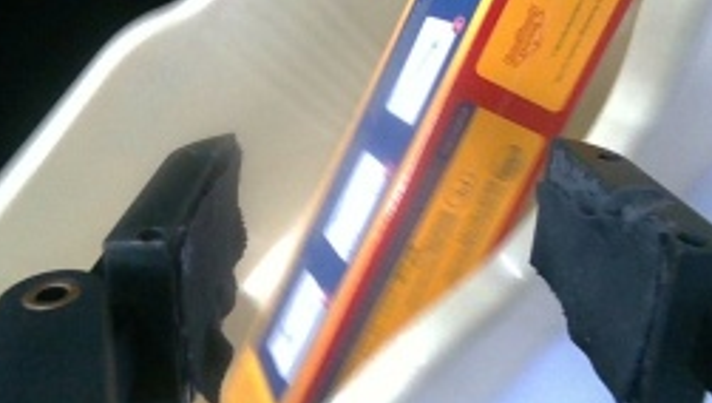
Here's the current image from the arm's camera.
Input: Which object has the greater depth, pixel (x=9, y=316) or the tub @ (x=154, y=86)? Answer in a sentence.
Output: My answer is the tub @ (x=154, y=86).
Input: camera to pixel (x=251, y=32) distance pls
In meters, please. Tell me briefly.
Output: About 0.266 meters.
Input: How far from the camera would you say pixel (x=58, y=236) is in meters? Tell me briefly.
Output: Looks like 0.260 meters.
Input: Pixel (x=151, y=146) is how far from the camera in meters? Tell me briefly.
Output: Maybe 0.264 meters.
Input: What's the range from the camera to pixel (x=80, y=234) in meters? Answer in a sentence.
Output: The depth is 0.265 meters.
